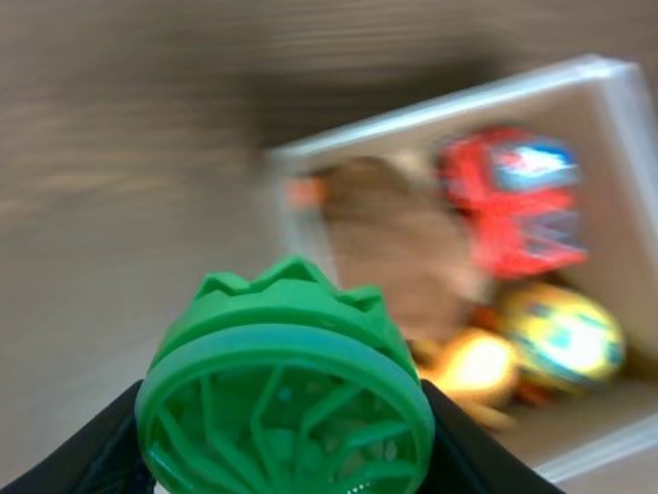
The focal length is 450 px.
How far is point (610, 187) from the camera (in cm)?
24.4
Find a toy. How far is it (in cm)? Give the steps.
Position in the image: (507, 169)
Endpoints: (496, 128), (536, 273)
Apparent span = √((536 − 496)² + (273 − 128)²) = 150 px
Real span ≈ 9.0 cm
Distance = focal length × real span / apparent span = 450 × 9.0 / 150 = 27.0 cm
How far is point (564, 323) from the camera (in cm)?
24.9
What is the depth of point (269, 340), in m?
0.069
